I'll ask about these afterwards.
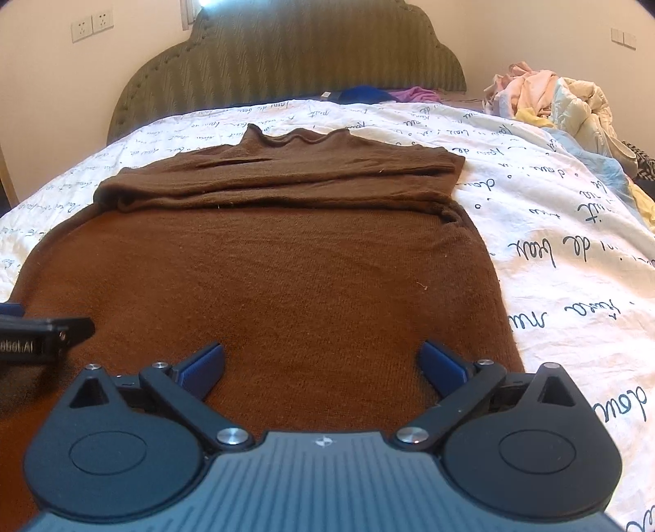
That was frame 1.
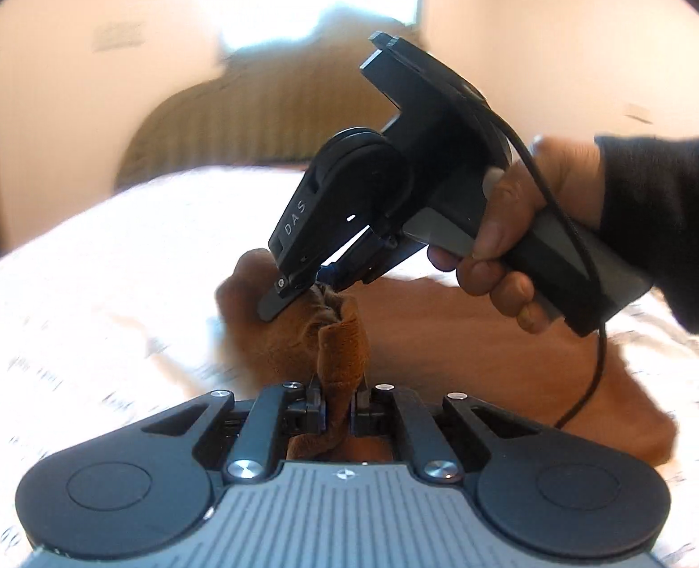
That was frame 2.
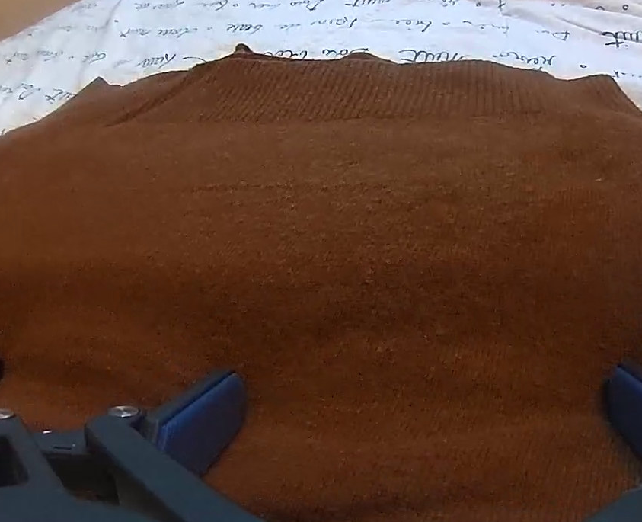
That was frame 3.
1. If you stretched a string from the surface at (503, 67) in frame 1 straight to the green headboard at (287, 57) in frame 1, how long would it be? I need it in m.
1.420 metres
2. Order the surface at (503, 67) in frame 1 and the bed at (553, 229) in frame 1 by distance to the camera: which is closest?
The bed at (553, 229) in frame 1 is nearer.
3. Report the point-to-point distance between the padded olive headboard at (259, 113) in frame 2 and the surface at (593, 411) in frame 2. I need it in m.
About 1.266 metres apart.
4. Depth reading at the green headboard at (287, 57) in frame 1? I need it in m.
The depth is 1.051 metres.
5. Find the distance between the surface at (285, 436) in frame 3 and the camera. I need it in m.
I'd say 0.143 metres.
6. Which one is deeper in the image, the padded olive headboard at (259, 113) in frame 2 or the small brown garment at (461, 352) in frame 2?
It's the padded olive headboard.
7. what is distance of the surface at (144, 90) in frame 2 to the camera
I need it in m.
That's 0.801 metres.
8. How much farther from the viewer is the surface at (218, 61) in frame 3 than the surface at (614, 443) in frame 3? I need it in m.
That's about 0.227 metres.
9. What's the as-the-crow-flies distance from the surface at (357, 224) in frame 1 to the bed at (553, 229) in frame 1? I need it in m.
Estimated: 0.160 metres.
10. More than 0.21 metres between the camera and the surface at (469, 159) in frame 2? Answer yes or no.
no
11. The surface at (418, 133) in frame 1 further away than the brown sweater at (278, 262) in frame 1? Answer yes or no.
yes
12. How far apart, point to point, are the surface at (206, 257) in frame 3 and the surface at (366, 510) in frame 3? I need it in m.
Looks like 0.101 metres.
